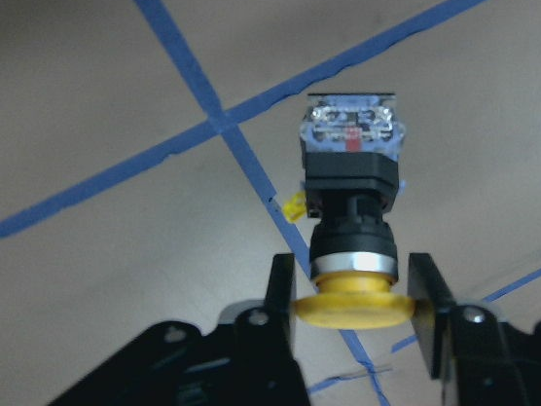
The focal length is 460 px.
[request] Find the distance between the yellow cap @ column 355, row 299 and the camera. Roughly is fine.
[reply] Roughly 13 cm.
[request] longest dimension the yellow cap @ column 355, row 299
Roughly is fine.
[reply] Somewhere around 3 cm.
